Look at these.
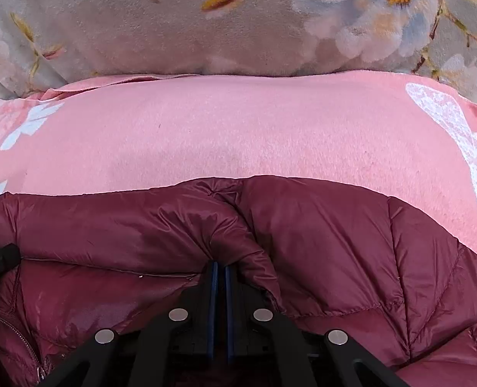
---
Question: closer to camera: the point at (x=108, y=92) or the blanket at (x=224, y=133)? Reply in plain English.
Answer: the blanket at (x=224, y=133)

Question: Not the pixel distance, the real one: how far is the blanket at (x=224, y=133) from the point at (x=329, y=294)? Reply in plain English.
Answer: Somewhere around 135 millimeters.

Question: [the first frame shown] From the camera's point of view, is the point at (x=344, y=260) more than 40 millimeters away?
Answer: yep

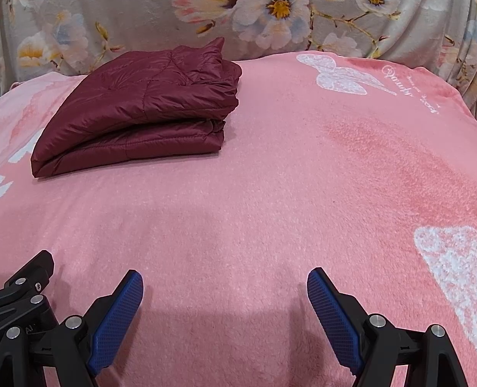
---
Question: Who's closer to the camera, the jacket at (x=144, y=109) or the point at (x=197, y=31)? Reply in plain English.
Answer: It looks like the jacket at (x=144, y=109) is nearer.

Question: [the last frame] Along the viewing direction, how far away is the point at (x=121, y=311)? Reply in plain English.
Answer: Somewhere near 81 millimeters.

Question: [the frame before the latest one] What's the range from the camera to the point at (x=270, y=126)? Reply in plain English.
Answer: Estimated at 179 millimeters.

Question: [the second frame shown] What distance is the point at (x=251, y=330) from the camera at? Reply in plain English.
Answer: The point at (x=251, y=330) sits about 108 millimeters away.

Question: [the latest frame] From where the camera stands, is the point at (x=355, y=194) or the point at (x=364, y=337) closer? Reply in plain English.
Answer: Going with the point at (x=364, y=337).

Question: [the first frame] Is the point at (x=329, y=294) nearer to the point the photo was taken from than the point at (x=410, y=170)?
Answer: yep

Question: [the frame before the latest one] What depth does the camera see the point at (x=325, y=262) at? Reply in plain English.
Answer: It's 93 millimeters away.

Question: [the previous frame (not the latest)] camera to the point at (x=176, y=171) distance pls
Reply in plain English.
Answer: I'd say 159 millimeters.

